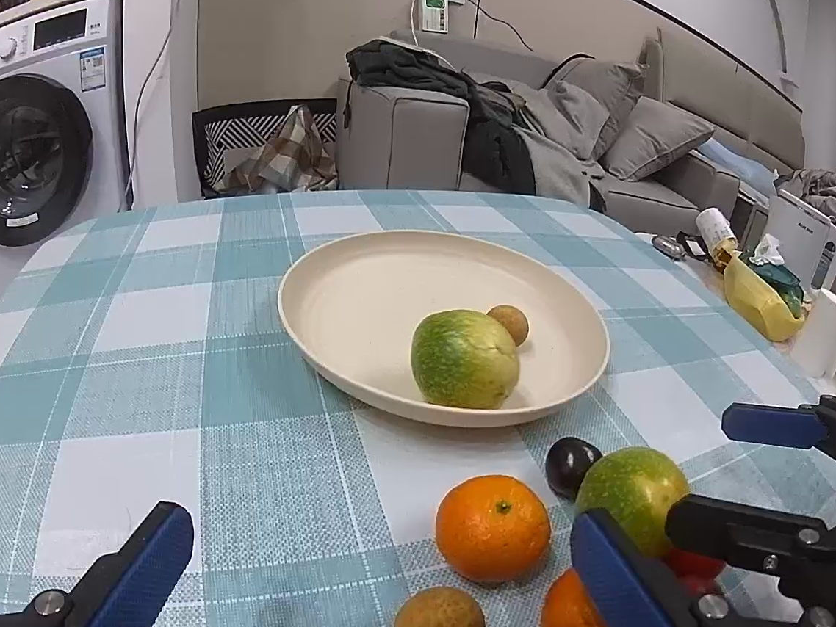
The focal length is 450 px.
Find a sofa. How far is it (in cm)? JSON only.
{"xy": [645, 194], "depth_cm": 141.8}
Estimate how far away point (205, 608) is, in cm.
16.5
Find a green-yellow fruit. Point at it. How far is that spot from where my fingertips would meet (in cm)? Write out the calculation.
Where the fingertips would meet: at (379, 492), depth ≈ 13.1 cm
Green-yellow fruit: at (463, 358), depth ≈ 23.4 cm
Ahead = object depth - fingertip depth = 23.4 - 13.1 = 10.3 cm
Right of the fingertips ≈ 4.4 cm
Down from the fingertips ≈ -4.3 cm
Distance = √(ahead² + right² + down²) = √(10.3² + 4.4² + (-4.3)²) = 12.0 cm
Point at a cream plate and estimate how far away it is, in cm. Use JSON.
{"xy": [364, 283], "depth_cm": 36.8}
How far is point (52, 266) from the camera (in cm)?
38.9
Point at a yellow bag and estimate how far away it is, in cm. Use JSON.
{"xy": [760, 298], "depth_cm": 60.9}
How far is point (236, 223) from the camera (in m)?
0.483
